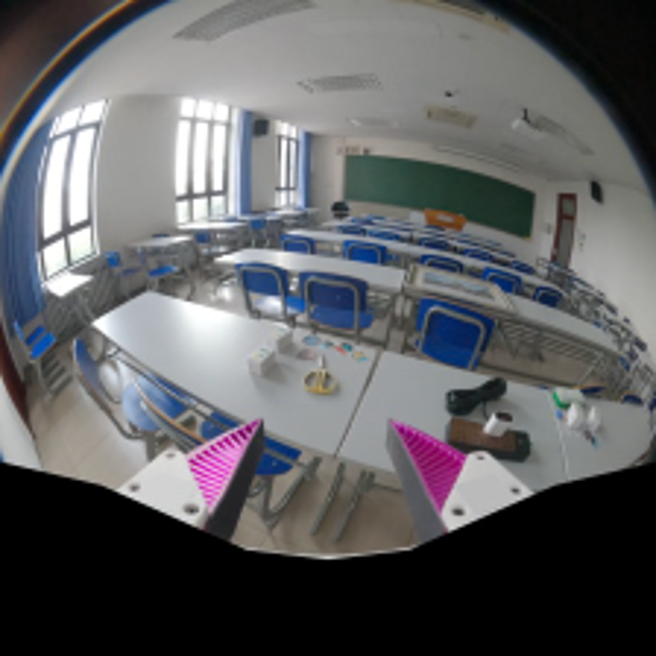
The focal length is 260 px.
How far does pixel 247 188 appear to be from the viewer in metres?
4.158

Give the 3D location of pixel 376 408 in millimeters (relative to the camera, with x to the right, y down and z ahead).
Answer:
(111, 189, 569)

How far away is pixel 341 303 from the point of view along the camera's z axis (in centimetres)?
138.0

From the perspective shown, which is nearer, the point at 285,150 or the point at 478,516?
the point at 478,516

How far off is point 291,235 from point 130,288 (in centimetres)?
271.6

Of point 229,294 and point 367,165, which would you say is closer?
point 229,294

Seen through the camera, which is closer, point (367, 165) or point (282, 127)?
point (282, 127)

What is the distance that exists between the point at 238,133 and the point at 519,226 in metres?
7.257

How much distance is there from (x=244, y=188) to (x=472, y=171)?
5.734m

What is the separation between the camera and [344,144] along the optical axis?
5875 mm

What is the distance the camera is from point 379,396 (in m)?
0.603

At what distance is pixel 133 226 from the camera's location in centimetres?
247.8

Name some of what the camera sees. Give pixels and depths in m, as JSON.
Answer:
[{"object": "green chalkboard", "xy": [440, 188], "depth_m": 5.616}]

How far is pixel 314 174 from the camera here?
653.2 centimetres

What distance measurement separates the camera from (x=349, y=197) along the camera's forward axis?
6547 mm

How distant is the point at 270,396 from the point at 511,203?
7665mm

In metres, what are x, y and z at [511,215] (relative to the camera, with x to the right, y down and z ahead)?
(5.030, -3.079, 5.171)

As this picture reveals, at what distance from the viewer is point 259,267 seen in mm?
1450
